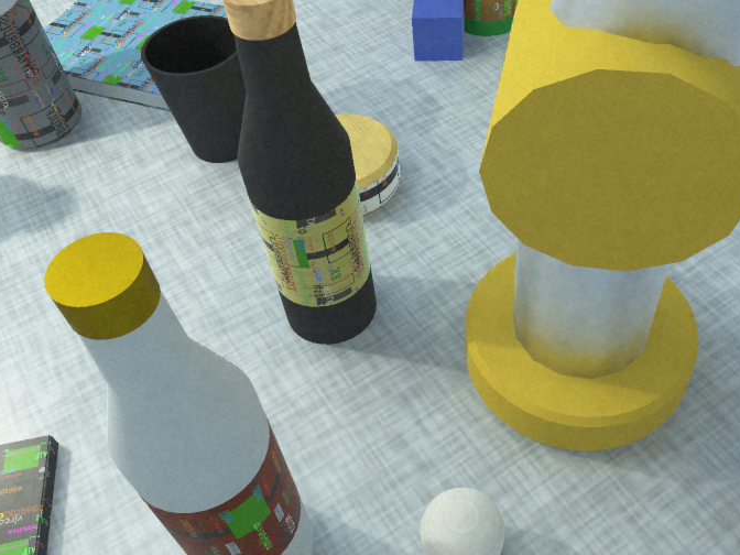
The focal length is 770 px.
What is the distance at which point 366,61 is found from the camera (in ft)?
2.266

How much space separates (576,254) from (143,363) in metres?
0.178

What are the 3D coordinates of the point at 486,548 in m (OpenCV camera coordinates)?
(0.056, 0.131, 0.371)

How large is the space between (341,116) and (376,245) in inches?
4.33

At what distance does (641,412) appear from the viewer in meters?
0.407

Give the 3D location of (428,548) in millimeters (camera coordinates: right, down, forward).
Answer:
(29, 133, 379)

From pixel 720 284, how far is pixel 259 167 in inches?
12.15

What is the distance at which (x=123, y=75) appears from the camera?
0.681m

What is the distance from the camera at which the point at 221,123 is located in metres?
0.588

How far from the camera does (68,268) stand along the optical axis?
244 mm

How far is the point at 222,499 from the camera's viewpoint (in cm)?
31.2

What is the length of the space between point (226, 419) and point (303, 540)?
13.0cm

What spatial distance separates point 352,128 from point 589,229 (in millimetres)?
302

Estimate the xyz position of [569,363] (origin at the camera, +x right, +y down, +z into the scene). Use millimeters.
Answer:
(109, 47, 415)

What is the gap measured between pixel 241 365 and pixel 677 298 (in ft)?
0.889

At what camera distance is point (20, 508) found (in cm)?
43.8

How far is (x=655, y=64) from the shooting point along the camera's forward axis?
25.1cm

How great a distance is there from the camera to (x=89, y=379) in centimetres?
50.2
